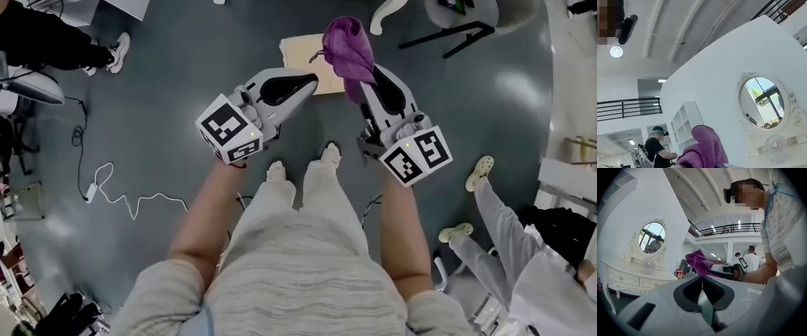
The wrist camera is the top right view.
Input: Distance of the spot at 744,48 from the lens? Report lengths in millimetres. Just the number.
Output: 1132
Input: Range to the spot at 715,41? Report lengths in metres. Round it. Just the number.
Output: 1.59
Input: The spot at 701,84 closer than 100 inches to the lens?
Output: yes
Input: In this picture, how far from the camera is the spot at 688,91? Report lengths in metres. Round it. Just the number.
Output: 2.11
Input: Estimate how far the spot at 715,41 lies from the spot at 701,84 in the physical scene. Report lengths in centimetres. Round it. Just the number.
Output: 75
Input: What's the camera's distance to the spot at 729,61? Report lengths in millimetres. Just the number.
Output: 1288
